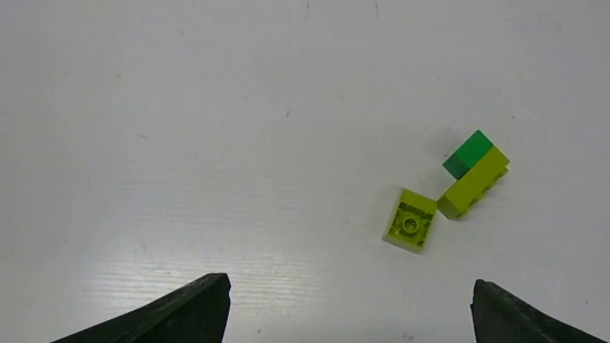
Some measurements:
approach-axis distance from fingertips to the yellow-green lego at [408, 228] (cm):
16.0
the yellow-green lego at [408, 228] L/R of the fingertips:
right
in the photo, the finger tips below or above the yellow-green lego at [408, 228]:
below
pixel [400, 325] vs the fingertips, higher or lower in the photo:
lower
